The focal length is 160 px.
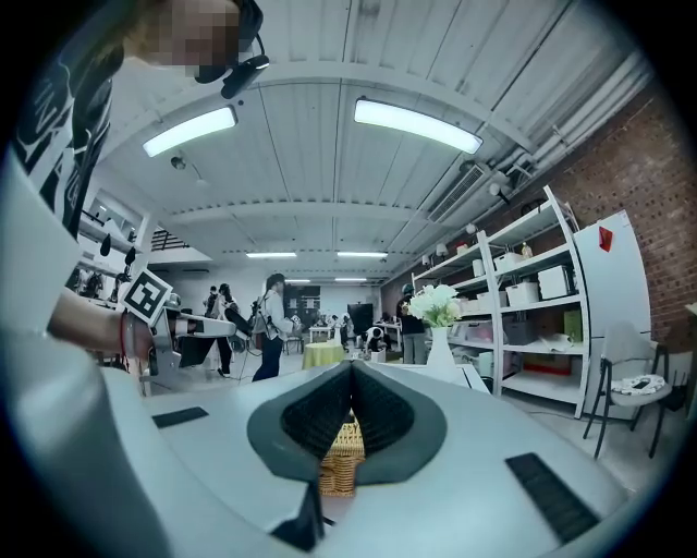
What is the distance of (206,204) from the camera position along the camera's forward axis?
2255 millimetres

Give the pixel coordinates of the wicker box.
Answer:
(343, 452)

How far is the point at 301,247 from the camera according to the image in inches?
170.60

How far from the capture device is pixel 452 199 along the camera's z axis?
84.79 inches

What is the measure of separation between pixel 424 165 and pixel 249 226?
342.3cm

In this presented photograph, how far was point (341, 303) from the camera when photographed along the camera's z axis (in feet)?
18.14

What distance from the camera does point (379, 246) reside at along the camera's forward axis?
14.396ft

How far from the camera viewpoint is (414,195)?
2.48 m

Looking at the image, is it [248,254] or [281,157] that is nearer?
[281,157]

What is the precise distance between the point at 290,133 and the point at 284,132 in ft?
0.20

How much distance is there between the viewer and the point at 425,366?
71.1 cm

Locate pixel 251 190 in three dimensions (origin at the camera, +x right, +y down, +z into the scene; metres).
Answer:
(-1.591, -1.420, 2.172)

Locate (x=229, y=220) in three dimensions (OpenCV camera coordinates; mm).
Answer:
(-2493, -1206, 2788)

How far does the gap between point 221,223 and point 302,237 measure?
72.04 inches

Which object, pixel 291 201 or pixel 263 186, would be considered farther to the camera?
pixel 291 201

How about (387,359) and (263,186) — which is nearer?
(263,186)

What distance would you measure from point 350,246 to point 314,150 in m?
2.83

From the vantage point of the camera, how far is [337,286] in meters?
5.65
